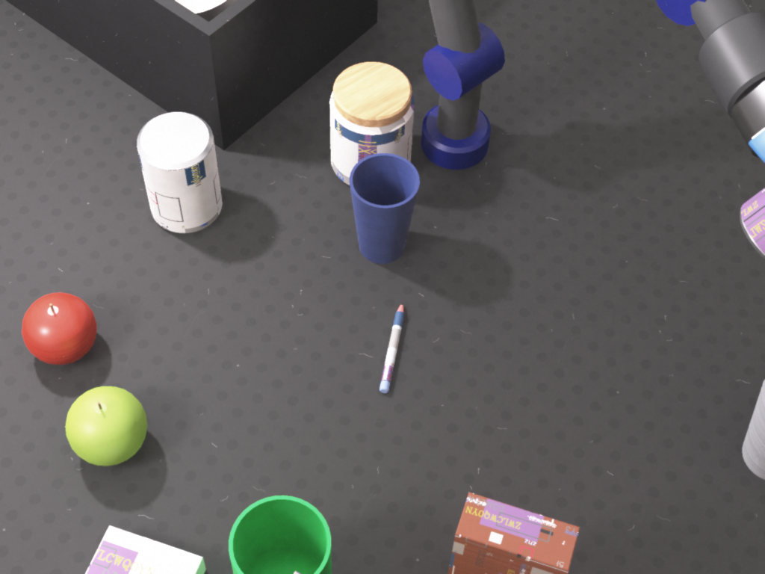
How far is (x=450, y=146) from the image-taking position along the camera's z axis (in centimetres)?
128.5

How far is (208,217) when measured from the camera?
4.087 ft

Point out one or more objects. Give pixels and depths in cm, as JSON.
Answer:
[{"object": "pen", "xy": [392, 350], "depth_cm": 117.3}, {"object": "jar", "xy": [370, 115], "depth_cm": 120.0}]

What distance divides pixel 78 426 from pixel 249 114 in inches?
16.49

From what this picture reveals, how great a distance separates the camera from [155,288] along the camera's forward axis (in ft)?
3.992

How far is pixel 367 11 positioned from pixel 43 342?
550mm

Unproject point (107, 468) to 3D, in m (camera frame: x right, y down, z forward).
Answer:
(-0.250, 0.165, 1.105)

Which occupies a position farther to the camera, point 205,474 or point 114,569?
point 205,474

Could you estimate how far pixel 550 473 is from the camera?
111.3 centimetres

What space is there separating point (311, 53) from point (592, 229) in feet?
1.208

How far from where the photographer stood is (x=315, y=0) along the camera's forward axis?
129.8cm

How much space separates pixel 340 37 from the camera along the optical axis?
1385mm

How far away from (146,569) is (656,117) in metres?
0.741

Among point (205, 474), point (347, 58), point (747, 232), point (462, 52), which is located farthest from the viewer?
point (347, 58)

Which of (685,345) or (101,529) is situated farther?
(685,345)

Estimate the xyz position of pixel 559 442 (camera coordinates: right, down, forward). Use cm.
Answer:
(16.5, 14.4, 113.2)

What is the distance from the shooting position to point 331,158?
129.6cm

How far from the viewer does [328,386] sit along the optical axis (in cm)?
115.9
